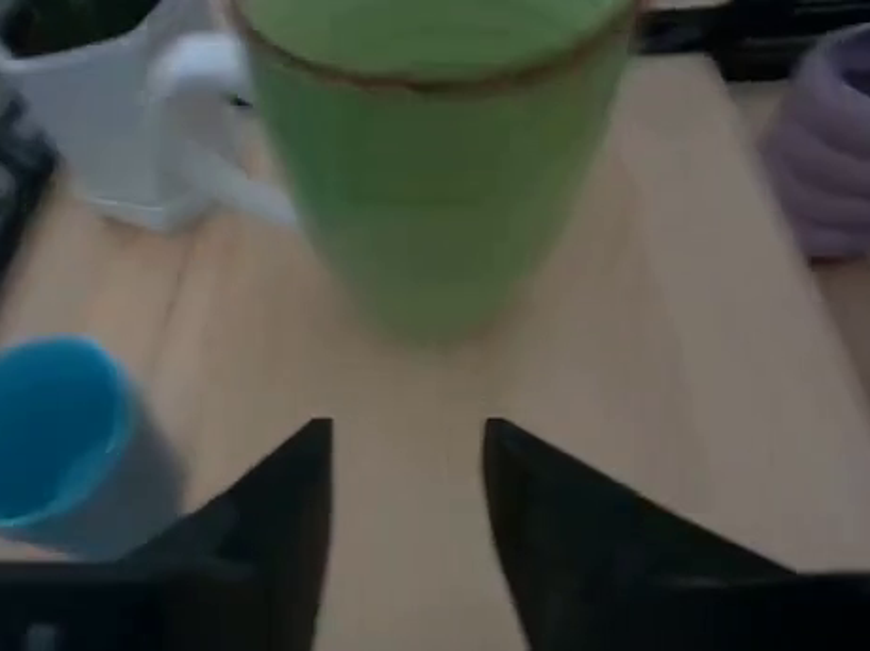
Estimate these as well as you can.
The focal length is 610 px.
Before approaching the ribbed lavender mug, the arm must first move 24 cm right and 5 cm up.
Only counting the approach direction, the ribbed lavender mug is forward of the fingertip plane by 22 cm.
